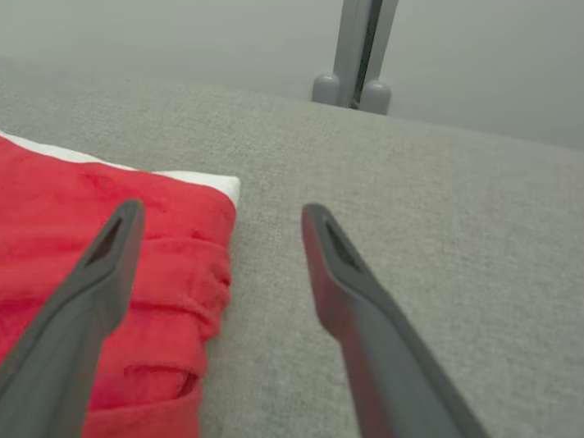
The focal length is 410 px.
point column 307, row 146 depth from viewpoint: 28.6 cm
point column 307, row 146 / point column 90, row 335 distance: 23.4 cm
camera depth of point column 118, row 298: 8.1 cm
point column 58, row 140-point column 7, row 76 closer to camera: point column 58, row 140
